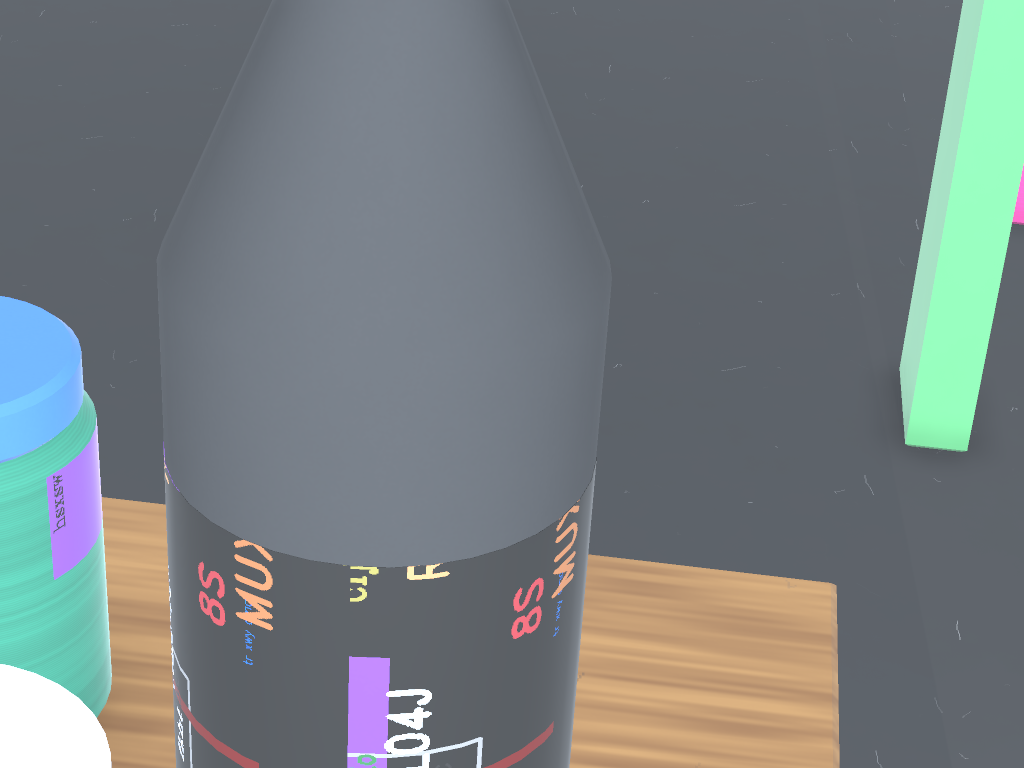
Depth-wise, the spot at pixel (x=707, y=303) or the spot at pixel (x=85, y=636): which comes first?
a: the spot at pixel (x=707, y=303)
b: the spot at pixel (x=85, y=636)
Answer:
b
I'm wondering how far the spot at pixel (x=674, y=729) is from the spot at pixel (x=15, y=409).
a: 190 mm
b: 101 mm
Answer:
a
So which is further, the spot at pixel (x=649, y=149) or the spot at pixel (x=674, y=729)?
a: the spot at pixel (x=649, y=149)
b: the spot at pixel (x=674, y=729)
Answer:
a
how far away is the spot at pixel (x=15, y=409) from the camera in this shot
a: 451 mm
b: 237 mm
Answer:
a
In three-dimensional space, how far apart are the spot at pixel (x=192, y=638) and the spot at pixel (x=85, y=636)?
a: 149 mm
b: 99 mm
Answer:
a
